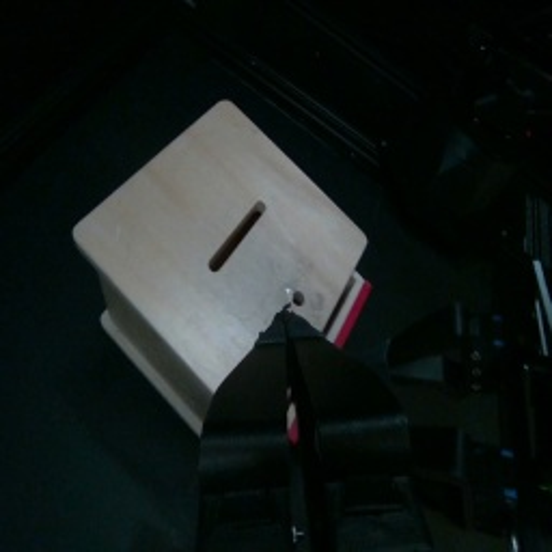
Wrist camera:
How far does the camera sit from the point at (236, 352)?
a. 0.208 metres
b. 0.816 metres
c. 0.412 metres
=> a
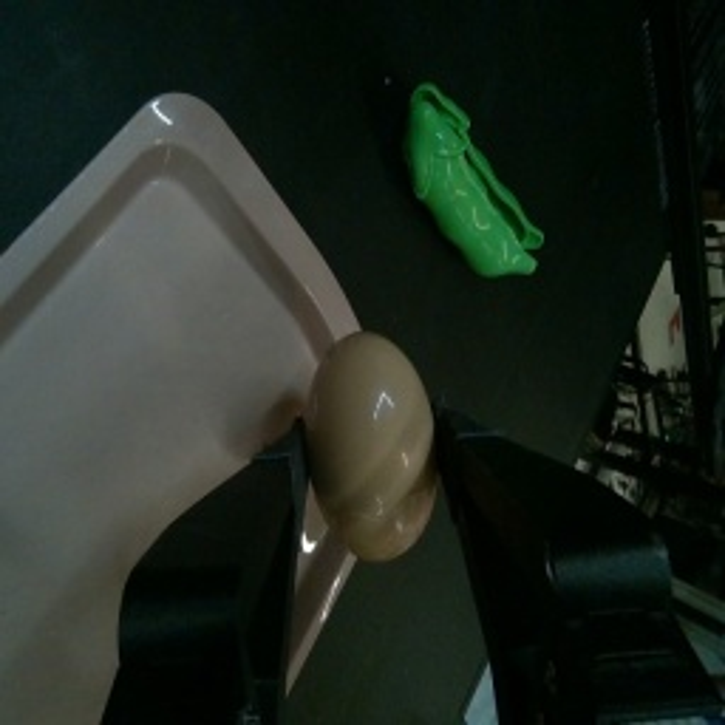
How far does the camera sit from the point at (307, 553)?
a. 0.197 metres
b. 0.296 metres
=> a
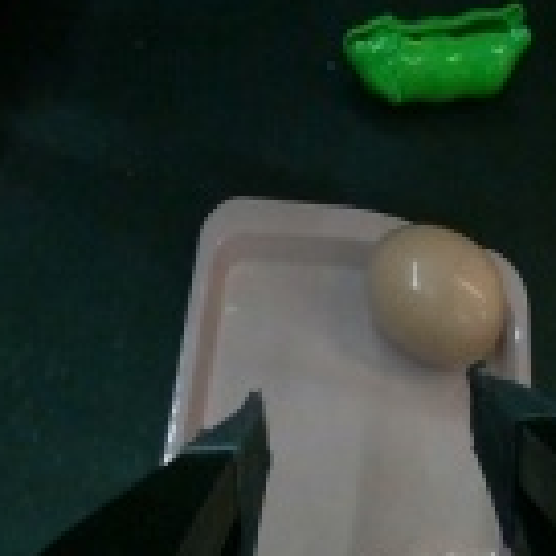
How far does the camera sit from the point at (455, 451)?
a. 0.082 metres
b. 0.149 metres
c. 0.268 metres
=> c
